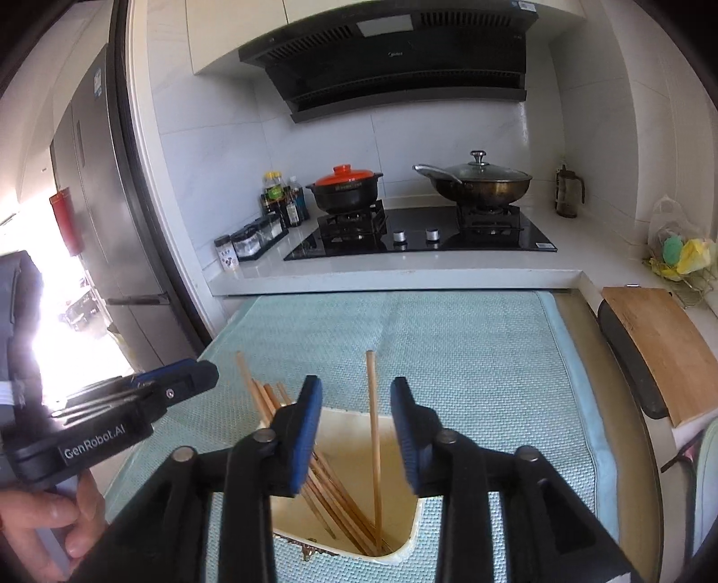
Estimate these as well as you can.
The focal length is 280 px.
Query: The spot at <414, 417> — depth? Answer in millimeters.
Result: 91 millimeters
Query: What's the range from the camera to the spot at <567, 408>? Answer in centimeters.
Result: 29.6 centimeters
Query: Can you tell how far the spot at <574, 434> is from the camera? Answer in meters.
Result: 0.259 meters
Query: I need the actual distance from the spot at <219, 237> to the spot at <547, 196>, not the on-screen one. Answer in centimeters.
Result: 122.9 centimeters
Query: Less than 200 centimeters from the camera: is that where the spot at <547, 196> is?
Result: yes
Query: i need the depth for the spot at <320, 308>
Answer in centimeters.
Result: 63.5 centimeters
